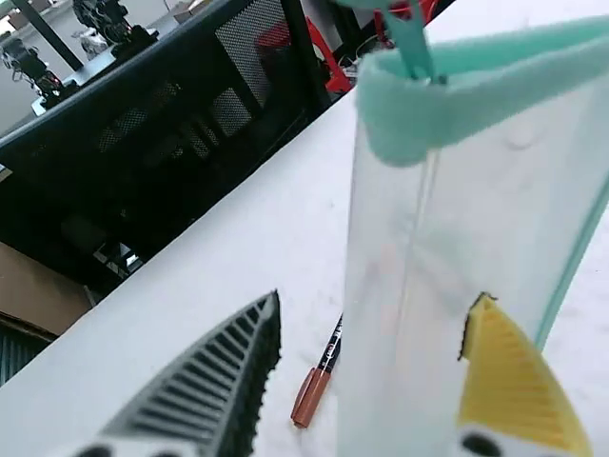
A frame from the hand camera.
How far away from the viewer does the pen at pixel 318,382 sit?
30 centimeters
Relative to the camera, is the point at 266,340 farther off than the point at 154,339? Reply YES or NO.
NO
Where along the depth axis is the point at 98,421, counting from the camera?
39 centimeters
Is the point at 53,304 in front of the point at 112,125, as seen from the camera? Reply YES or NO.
NO
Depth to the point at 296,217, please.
46 centimeters
